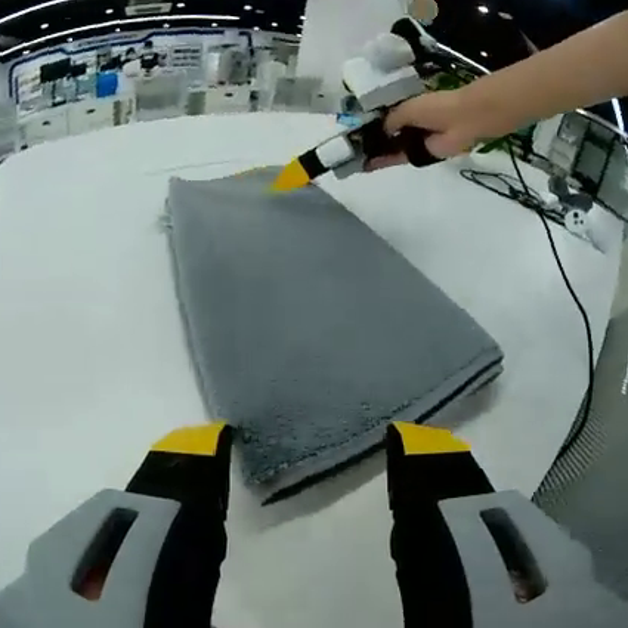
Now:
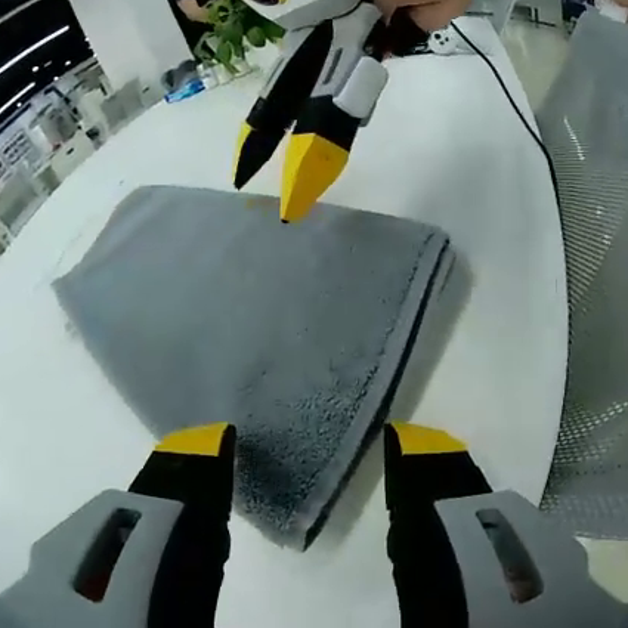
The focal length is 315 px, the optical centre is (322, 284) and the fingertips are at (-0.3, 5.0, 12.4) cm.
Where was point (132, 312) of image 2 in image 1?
[233, 251]
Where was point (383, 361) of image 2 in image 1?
[415, 404]
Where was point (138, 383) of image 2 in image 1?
[205, 310]
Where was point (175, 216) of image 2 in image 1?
[303, 207]
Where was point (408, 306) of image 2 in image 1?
[451, 382]
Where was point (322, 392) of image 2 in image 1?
[360, 399]
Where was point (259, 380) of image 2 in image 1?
[308, 363]
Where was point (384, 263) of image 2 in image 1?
[447, 346]
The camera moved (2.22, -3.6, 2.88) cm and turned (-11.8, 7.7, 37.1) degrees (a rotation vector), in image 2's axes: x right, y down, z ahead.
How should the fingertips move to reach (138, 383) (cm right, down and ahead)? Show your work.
Match in image 1: (205, 310)
Lens distortion: too large to triangulate
Depth by eye ≈ 16.9 cm
Right of the camera ≈ -11.8 cm
Down from the camera ≈ 6.3 cm
Offset = (right, down, depth) - fingertips = (-11.8, 6.3, 16.9) - (-0.3, 5.0, 12.4) = (-11.5, 1.3, 4.5) cm
Between the fingers? no
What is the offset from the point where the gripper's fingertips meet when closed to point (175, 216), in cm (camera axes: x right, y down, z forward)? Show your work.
Match in image 1: (303, 207)
Lens distortion: too large to triangulate
Depth by eye ≈ 26.9 cm
Right of the camera ≈ -13.9 cm
Down from the camera ≈ -6.4 cm
Offset = (right, down, depth) - fingertips = (-13.9, -6.4, 26.9) - (-0.3, 5.0, 12.4) = (-13.6, -11.4, 14.5) cm
Between the fingers? no
